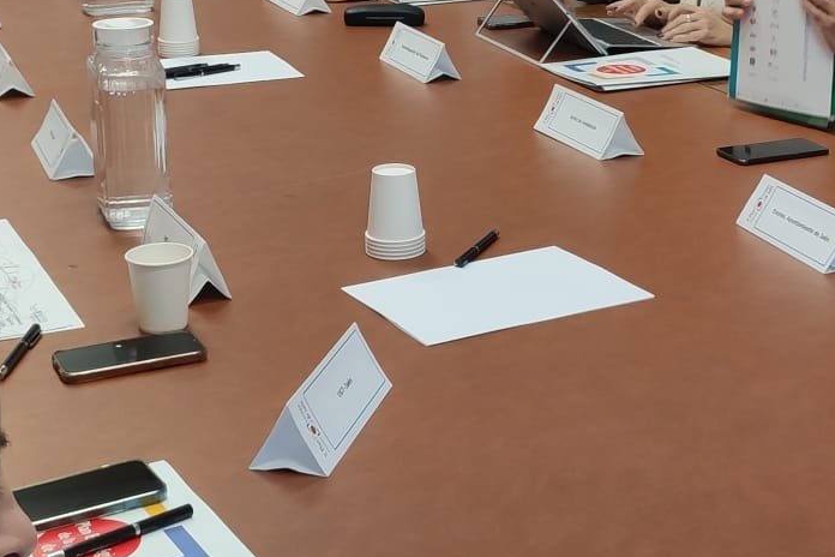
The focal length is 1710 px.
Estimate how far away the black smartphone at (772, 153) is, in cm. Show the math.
Edge pixels: (720, 157), (824, 145)
Real span across the view ≈ 15.5 cm
Span in the image = √((824 − 720)² + (157 − 145)²) = 105 px
Depth = focal length × real span ÷ span in the image = 1710 × 15.5 ÷ 105 = 252.4 cm
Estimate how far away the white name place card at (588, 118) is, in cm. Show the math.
Edge pixels: (543, 108), (643, 154)
Real span across the view ≈ 16.4 cm
Span in the image = √((643 − 543)² + (154 − 108)²) = 110 px
Depth = focal length × real span ÷ span in the image = 1710 × 16.4 ÷ 110 = 254.9 cm
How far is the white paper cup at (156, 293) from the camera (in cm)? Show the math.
Edge pixels: (160, 241), (160, 334)
Real span across the view ≈ 9.9 cm
Span in the image = 334 − 241 = 93 px
Depth = focal length × real span ÷ span in the image = 1710 × 9.9 ÷ 93 = 182.0 cm
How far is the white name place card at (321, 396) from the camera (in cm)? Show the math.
Edge pixels: (357, 324), (252, 469)
Real span across the view ≈ 16.3 cm
Span in the image = √((357 − 252)² + (469 − 324)²) = 179 px
Depth = focal length × real span ÷ span in the image = 1710 × 16.3 ÷ 179 = 155.7 cm
